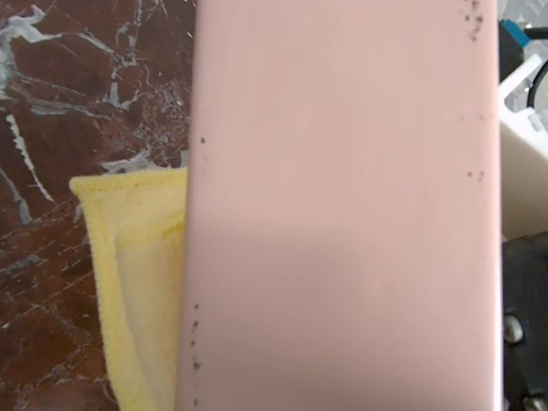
**Which is farther away in this picture, the surface at [2, 392] or the surface at [479, 410]?**
I'd go with the surface at [2, 392].

**Which is the more faraway one, the surface at [23, 374] or the surface at [486, 359]?**
Farther: the surface at [23, 374]

**Compute the norm of the vector from the surface at [486, 359] to the surface at [248, 51].**
My estimate is 77 mm.

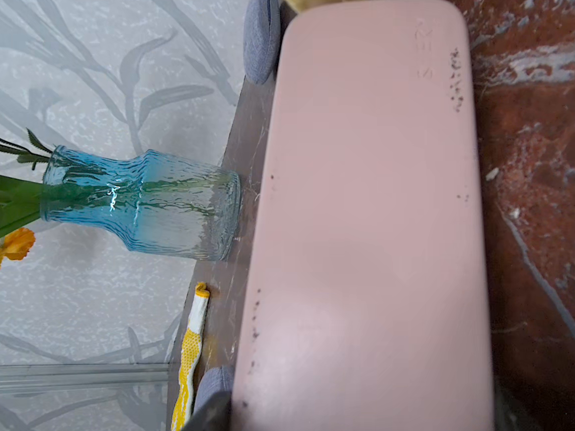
**Which is farther away in this picture, the surface at [146, 328] or the surface at [291, 353]?**
I'd go with the surface at [146, 328].

**Which is the more faraway one, the surface at [195, 392] or the surface at [299, 234]?**
Farther: the surface at [195, 392]

**Compute the norm of the vector from the surface at [195, 392] to the surface at [52, 253].**
My estimate is 389 mm.

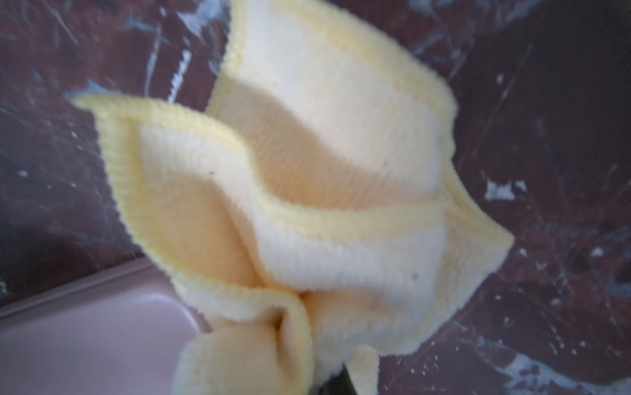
**Which is farther away in this picture, the surface at [72, 84] or the surface at [546, 311]?**
I'd go with the surface at [546, 311].

**Which is the more faraway one, the surface at [544, 157] or the surface at [479, 308]?**
Farther: the surface at [479, 308]

**Compute the norm of the vector from the surface at [447, 16] to the surface at [544, 157].**
My estimate is 60 mm.

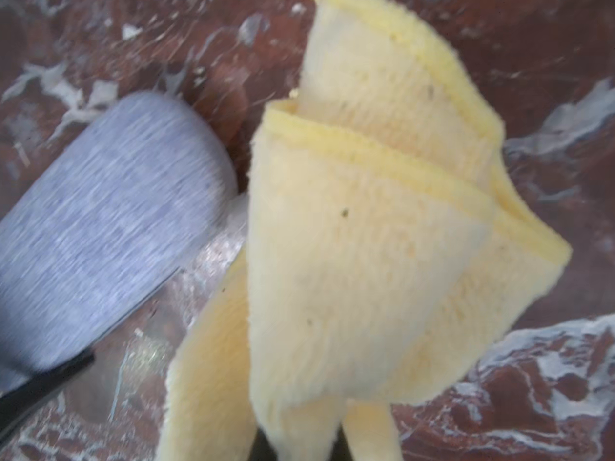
**Which is farther away in this picture, the surface at [31, 440] or the surface at [520, 26]?**
I'd go with the surface at [31, 440].

**Which is the more faraway one, the surface at [165, 23] or the surface at [12, 386]?**
Farther: the surface at [12, 386]

**Compute the norm of the vector from the surface at [12, 386] to the surface at [165, 23].**
My estimate is 163 mm.

